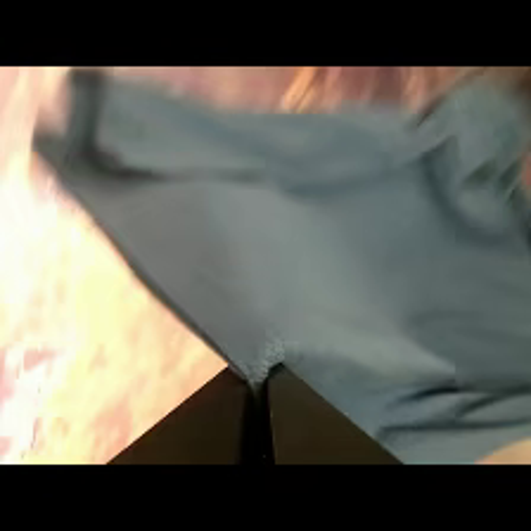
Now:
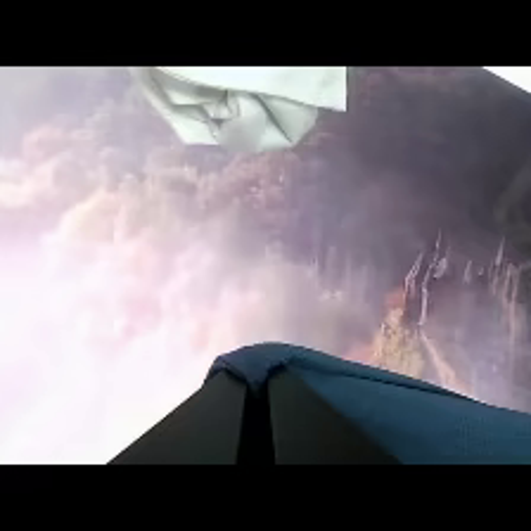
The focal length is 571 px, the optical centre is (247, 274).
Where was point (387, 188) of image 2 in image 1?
out of view
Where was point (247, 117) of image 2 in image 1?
out of view
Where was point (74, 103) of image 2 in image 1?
out of view
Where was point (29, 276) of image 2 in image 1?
out of view
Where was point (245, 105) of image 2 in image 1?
out of view
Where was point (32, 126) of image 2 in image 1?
out of view
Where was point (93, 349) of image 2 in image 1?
out of view
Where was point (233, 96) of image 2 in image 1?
out of view
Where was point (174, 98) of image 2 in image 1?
out of view
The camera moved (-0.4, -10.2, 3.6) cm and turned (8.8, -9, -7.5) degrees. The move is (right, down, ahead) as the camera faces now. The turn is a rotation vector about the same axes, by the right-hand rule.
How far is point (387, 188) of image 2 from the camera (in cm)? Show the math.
Match in image 1: out of view, so can't triangulate
Depth by eye ≈ 50.3 cm
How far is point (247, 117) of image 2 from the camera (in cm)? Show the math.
Match in image 1: out of view, so can't triangulate
Depth by eye ≈ 43.7 cm
